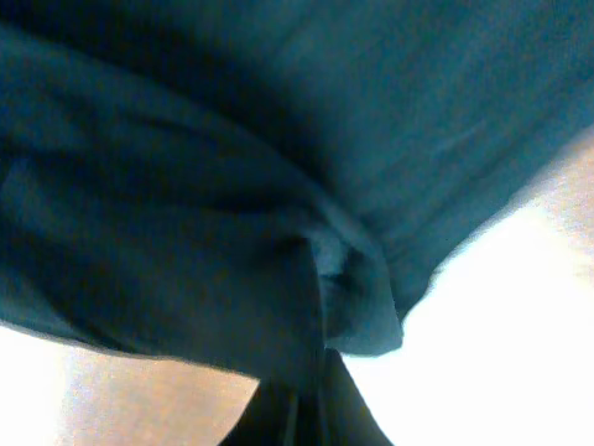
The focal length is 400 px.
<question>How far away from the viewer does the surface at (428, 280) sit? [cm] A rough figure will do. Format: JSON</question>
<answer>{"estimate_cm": 18}</answer>
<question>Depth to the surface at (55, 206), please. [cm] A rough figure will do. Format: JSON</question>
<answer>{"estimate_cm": 17}</answer>
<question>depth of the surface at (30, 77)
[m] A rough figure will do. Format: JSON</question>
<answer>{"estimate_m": 0.15}</answer>
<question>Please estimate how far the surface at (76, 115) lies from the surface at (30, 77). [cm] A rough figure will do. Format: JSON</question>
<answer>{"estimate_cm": 2}</answer>
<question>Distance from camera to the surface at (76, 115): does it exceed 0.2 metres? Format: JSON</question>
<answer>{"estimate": false}</answer>
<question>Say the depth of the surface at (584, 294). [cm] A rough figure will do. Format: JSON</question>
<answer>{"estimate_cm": 18}</answer>
